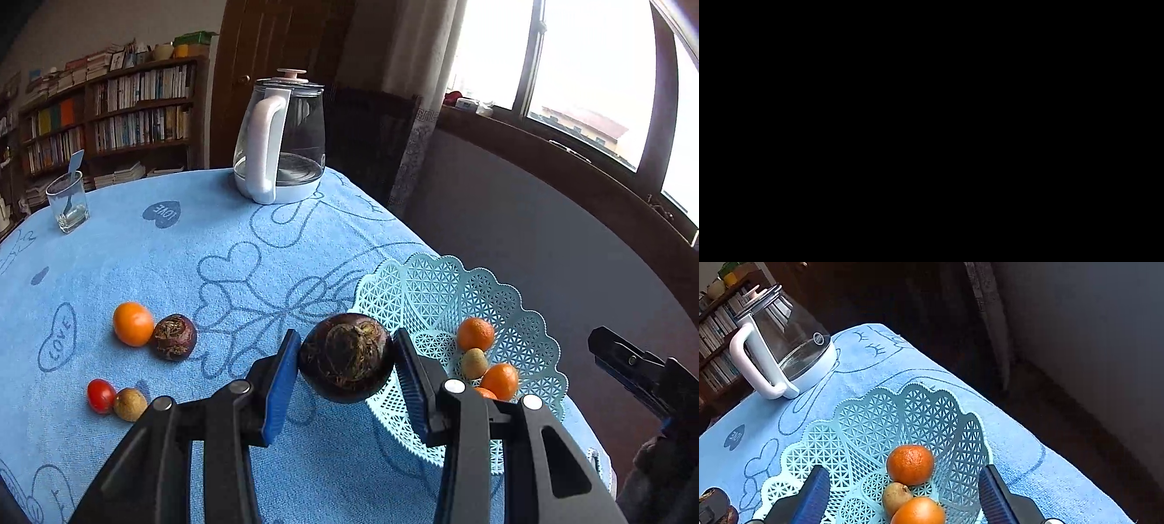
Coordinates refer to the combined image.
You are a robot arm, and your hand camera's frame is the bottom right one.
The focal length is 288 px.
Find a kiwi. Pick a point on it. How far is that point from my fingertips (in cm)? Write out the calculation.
Where the fingertips would meet: pixel (904, 476), depth ≈ 12.9 cm
Kiwi: pixel (896, 498), depth ≈ 21.1 cm
Ahead = object depth - fingertip depth = 21.1 - 12.9 = 8.2 cm
Right of the fingertips ≈ -0.5 cm
Down from the fingertips ≈ 4.0 cm
Distance = √(ahead² + right² + down²) = √(8.2² + (-0.5)² + 4.0²) = 9.1 cm
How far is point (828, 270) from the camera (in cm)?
170.7
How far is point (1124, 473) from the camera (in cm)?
68.9
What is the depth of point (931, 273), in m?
1.10
